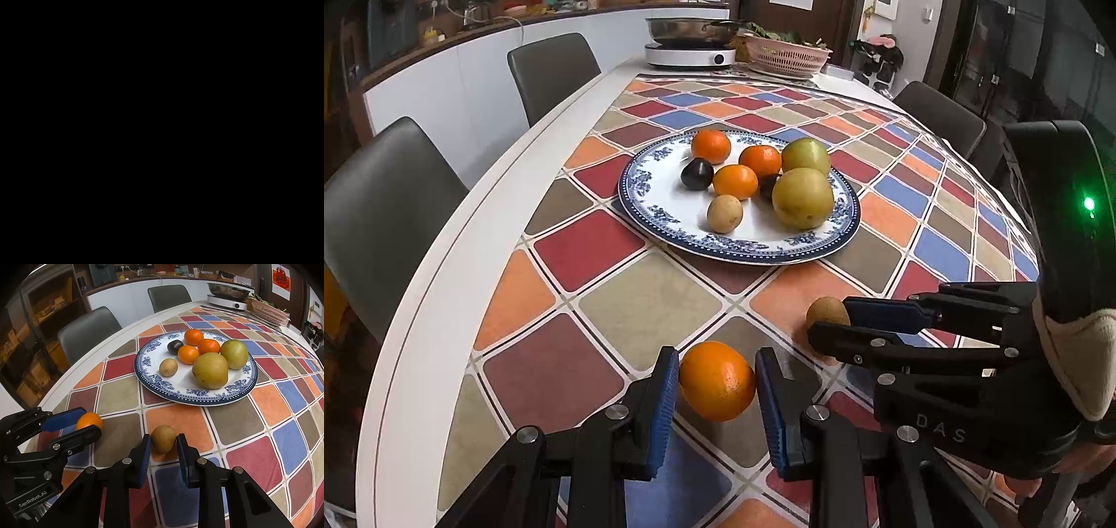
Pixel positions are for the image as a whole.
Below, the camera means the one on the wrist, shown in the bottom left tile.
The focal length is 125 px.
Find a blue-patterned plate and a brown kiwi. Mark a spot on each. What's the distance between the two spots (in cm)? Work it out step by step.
Blue-patterned plate: at (202, 398), depth ≈ 14.5 cm
Brown kiwi: at (163, 440), depth ≈ 11.4 cm
Difference across the image ≈ 6.2 cm
Depth difference = 14.5 - 11.4 = 3.1 cm
Straight-line distance = sqrt(difference across the image^2 + depth difference^2) = sqrt(6.2^2 + 3.1^2) = 6.9 cm
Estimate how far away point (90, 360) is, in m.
0.276
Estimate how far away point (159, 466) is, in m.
0.119
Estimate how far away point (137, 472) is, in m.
0.072
